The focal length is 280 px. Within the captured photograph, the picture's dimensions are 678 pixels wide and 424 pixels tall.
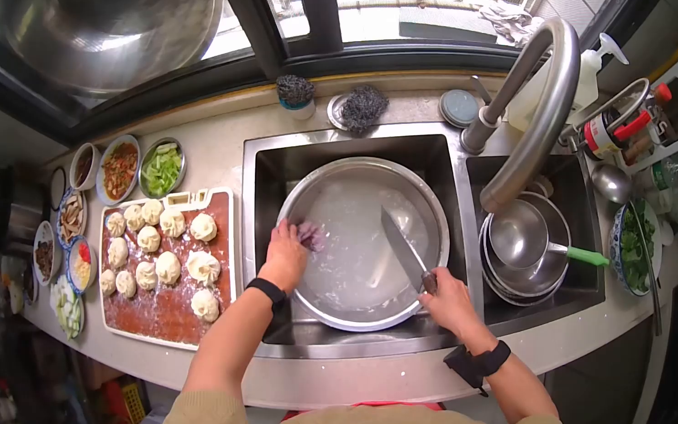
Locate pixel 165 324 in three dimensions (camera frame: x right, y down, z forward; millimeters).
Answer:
(-335, 218, 436)

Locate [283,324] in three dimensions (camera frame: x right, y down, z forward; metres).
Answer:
(-0.118, 0.238, 0.552)

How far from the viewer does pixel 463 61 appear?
42.9 cm

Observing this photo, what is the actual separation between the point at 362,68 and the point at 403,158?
0.229m

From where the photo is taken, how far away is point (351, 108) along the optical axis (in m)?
0.469

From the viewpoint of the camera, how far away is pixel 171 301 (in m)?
0.446

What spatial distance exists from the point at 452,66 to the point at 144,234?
0.668m

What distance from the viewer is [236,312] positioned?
305 millimetres

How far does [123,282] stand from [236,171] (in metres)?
0.334

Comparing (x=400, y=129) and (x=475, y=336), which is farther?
(x=400, y=129)

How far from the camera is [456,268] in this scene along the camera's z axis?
18.53 inches

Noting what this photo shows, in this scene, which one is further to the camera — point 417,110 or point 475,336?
point 417,110

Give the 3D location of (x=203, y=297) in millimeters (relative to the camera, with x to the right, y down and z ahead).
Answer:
(-226, 143, 414)

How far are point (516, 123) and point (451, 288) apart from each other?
388mm

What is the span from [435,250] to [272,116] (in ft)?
1.379

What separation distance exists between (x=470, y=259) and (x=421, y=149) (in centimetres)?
27.2

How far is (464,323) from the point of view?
0.339 m

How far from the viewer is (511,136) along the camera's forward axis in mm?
510

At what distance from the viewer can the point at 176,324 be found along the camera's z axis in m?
0.436

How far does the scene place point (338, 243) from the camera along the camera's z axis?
1.968 ft
